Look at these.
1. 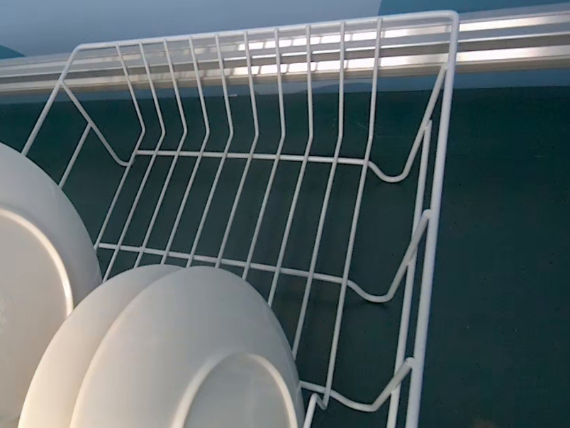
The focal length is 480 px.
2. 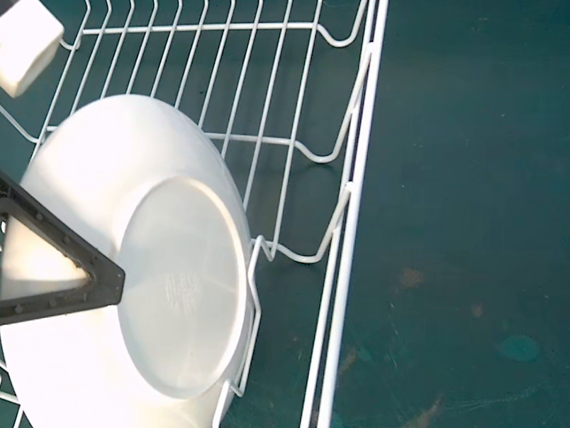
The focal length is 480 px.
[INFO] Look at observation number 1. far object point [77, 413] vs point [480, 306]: point [480, 306]
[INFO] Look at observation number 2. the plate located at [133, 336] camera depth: 217 mm
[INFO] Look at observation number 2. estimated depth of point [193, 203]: 264 mm
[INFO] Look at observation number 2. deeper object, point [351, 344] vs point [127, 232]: point [351, 344]
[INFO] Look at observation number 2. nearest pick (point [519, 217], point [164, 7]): point [519, 217]
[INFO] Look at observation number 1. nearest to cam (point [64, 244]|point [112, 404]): point [112, 404]
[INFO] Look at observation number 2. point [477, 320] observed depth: 350 mm
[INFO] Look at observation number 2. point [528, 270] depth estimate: 363 mm
